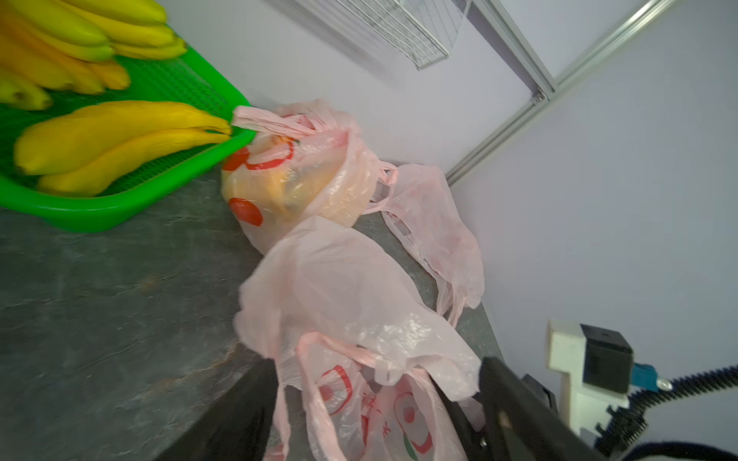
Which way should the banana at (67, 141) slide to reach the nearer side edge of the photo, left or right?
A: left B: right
A
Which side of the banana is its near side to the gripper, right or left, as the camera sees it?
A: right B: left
A
